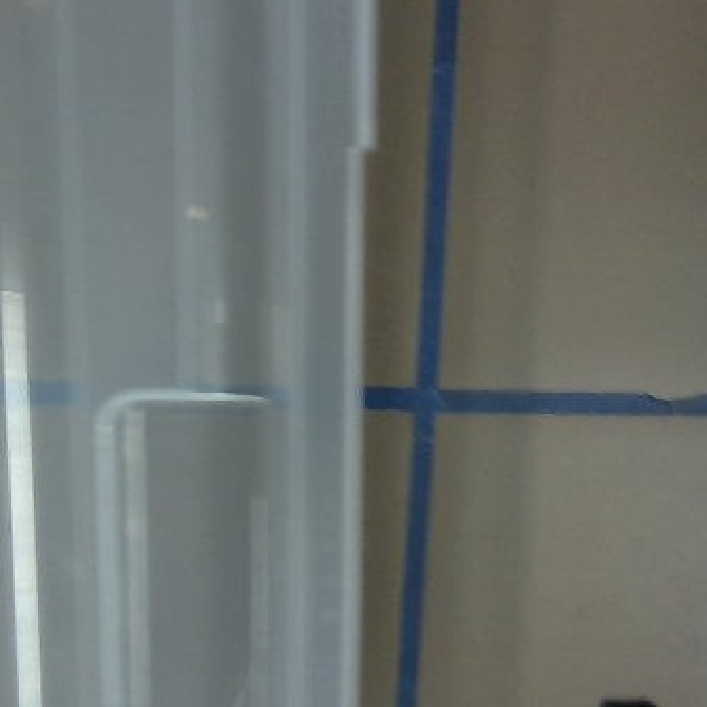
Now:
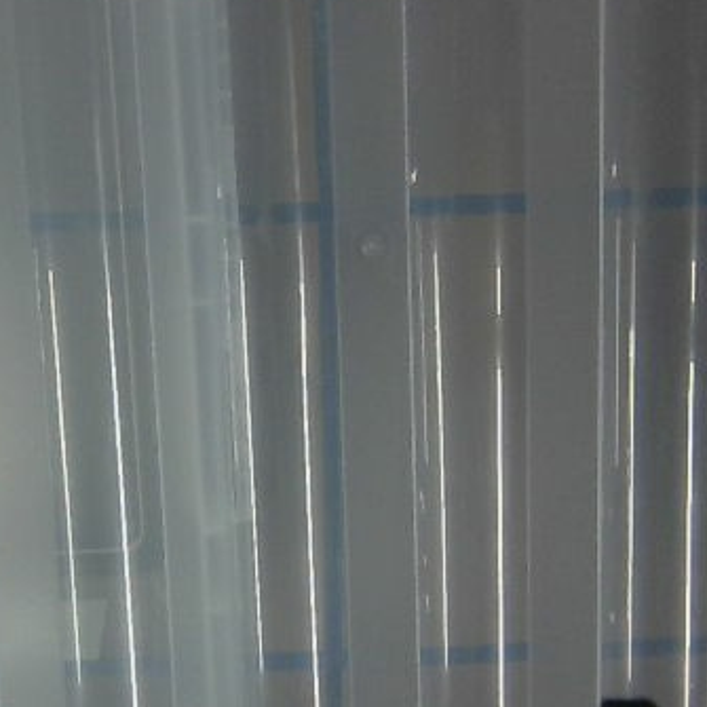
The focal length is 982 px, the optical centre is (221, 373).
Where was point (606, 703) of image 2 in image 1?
on the gripper
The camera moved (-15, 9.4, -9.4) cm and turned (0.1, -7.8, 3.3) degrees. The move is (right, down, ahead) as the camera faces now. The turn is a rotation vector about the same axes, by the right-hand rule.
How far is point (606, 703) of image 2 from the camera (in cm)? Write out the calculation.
Same point in image 1: it moves with the camera, so can't triangulate
Depth ≈ 14.1 cm
